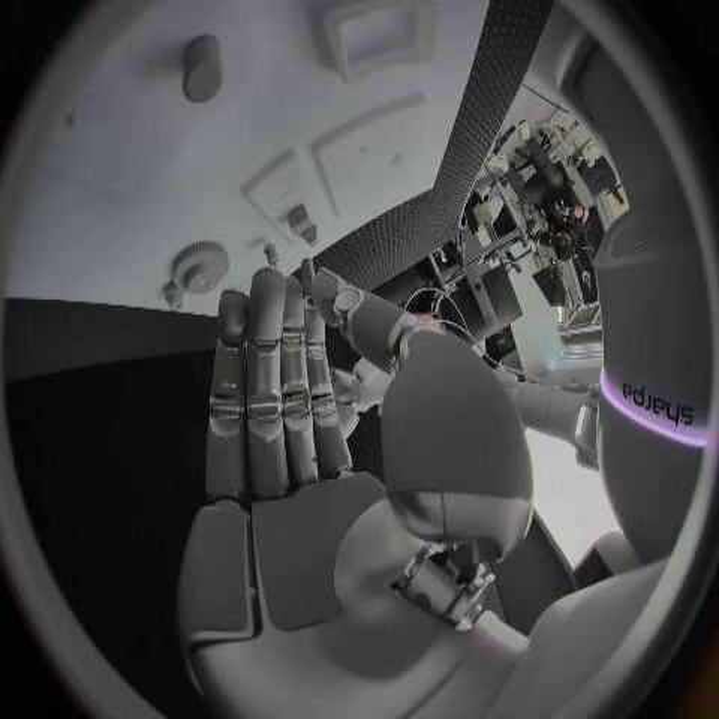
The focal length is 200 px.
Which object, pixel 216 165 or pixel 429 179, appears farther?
pixel 429 179

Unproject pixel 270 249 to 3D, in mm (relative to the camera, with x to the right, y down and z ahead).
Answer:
(-92, -96, 199)

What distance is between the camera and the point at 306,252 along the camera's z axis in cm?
27.7

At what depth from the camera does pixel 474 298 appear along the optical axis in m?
1.118

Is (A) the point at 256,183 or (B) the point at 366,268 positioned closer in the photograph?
(A) the point at 256,183

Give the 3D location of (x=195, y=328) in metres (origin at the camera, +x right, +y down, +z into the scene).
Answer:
(-0.256, -0.038, 0.264)

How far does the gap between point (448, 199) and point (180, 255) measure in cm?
44.9

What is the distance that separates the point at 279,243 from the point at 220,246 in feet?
0.251

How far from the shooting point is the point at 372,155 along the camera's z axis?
0.168 metres

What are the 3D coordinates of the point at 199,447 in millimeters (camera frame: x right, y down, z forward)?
(-277, 129, 285)

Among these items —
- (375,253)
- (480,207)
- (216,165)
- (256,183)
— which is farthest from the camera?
(480,207)

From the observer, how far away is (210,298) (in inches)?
8.96

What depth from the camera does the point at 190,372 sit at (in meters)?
0.314

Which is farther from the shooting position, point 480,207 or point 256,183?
point 480,207

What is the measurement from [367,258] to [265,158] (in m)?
0.335

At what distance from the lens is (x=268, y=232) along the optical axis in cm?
19.9

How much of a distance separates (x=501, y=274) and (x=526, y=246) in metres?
0.234

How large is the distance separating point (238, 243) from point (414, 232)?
14.97 inches

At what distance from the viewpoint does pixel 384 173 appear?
0.660 feet

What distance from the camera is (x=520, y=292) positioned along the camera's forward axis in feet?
7.941

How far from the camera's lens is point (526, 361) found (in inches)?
109.47

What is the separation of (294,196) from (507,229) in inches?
62.30

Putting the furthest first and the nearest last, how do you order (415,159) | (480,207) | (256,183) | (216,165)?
(480,207), (415,159), (256,183), (216,165)
